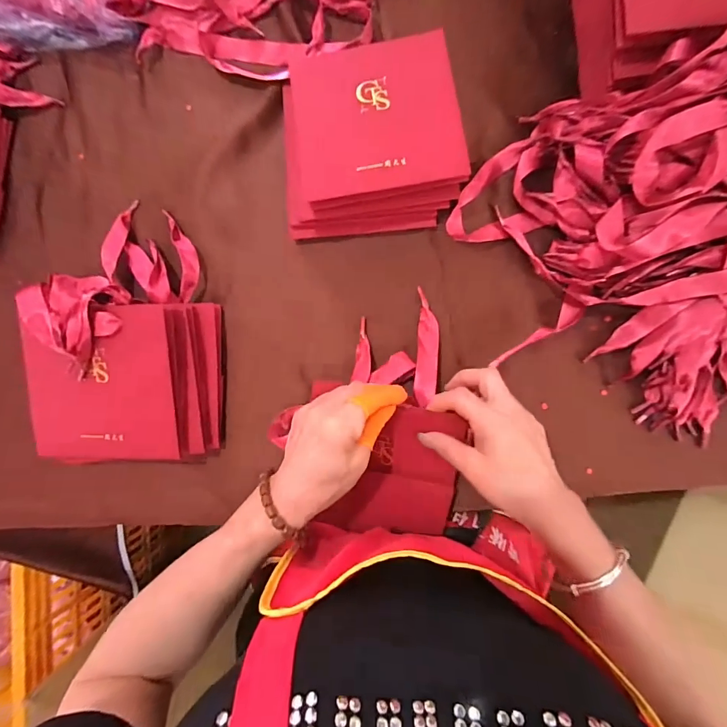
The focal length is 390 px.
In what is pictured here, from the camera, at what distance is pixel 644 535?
62.6 centimetres

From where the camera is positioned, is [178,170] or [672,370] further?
[178,170]

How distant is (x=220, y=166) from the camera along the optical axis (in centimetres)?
38.9

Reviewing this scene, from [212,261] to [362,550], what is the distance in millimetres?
298

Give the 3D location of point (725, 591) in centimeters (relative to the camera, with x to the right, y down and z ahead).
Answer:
(58.3, 36.7, 62.9)

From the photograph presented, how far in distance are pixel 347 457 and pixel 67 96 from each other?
0.469 m

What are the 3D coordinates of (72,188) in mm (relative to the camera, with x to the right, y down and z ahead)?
(-298, -179, 398)

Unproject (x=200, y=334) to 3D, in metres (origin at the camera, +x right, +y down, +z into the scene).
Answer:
(-0.151, -0.027, 0.362)

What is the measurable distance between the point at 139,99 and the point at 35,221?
0.541 feet

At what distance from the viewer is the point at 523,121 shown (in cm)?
36.7

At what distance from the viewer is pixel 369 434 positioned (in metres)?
0.303

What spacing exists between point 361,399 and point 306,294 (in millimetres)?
155

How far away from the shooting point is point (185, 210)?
390mm

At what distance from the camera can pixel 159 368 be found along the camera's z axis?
0.339m

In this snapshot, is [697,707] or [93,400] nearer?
[93,400]

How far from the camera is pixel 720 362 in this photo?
0.337 meters

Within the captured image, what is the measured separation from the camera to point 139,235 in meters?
0.395

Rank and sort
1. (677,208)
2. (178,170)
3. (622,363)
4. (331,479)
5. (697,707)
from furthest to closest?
1. (697,707)
2. (178,170)
3. (622,363)
4. (677,208)
5. (331,479)

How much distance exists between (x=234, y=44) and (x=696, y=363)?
1.706 ft

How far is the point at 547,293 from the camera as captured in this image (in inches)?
14.65

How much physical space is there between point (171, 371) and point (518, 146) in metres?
0.372

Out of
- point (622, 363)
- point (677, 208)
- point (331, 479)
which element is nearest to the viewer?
point (331, 479)

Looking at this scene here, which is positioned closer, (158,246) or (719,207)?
(719,207)
